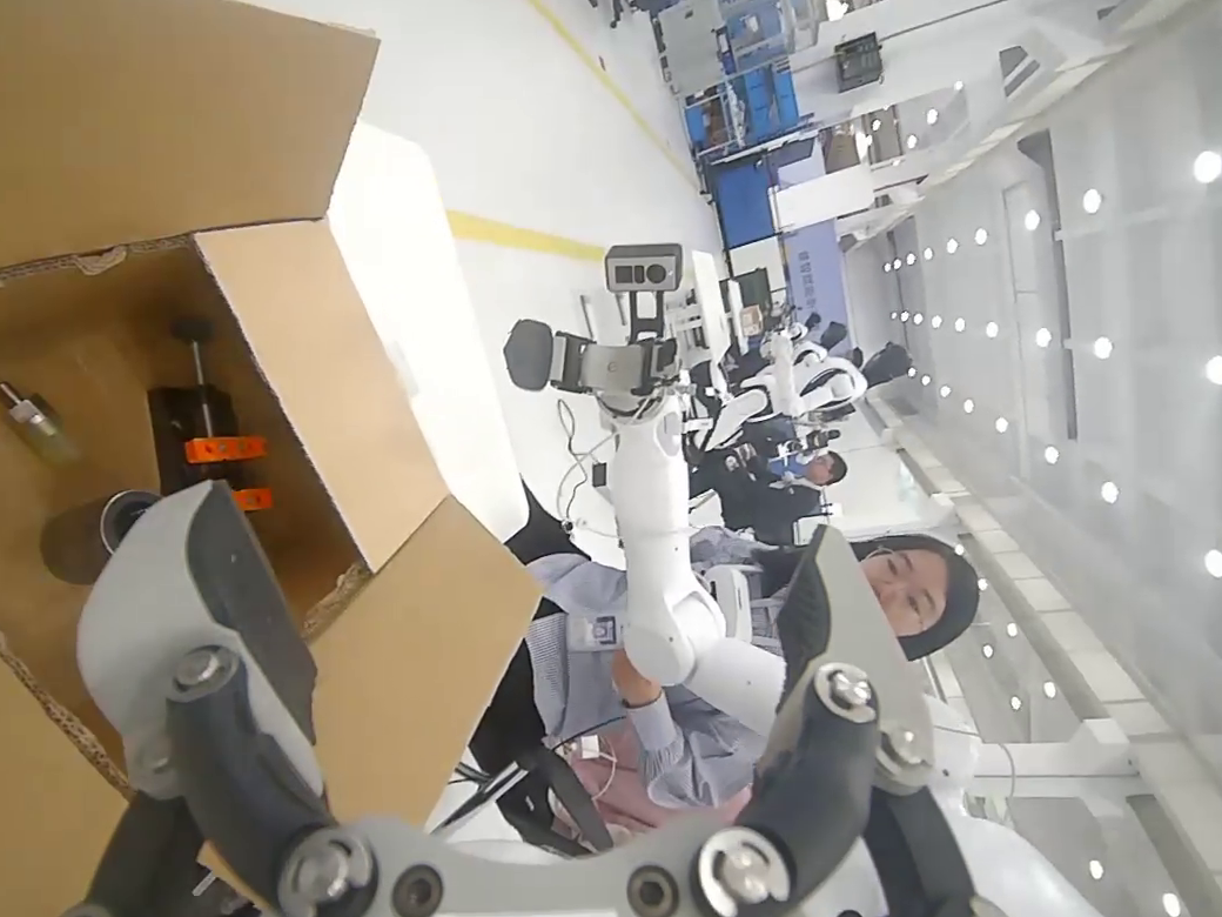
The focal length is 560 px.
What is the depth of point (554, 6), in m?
3.46
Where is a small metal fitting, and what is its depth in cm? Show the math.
Pixel: (34, 427)
Edge pixels: (13, 386), (62, 465)
Span in pixels = √((62 − 13)² + (465 − 386)²) = 93 px
Actual span ≈ 5.7 cm
Depth = focal length × actual span ÷ span in pixels = 560 × 5.7 ÷ 93 = 34.3 cm
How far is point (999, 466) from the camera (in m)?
7.00
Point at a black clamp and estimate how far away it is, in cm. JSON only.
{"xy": [210, 436], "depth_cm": 43.8}
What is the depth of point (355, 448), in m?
0.39
